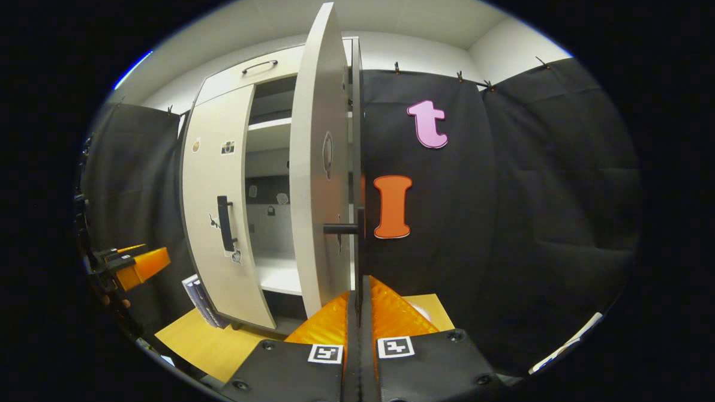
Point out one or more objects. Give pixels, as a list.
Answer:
- wooden tabletop [210, 345]

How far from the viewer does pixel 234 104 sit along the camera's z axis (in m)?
0.405

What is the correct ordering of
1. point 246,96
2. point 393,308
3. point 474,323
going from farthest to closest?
point 474,323 > point 246,96 > point 393,308

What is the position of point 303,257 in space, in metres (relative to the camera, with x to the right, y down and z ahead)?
(-0.043, 0.050, 0.142)

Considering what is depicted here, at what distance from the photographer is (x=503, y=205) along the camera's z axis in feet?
2.829

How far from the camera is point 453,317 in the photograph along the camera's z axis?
969mm

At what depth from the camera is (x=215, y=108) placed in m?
0.407

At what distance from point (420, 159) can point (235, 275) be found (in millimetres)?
969

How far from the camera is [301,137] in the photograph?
0.433 ft

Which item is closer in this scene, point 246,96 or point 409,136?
point 246,96

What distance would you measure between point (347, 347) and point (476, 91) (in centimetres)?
145.3

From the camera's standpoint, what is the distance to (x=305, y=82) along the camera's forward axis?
0.127m

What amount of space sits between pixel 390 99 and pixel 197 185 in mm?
998

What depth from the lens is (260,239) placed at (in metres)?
0.811

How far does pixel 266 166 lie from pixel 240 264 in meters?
0.503

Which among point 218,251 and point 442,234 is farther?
point 442,234

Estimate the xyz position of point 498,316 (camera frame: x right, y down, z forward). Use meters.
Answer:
(0.892, 0.806, 0.739)

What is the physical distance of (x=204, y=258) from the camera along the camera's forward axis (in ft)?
1.508
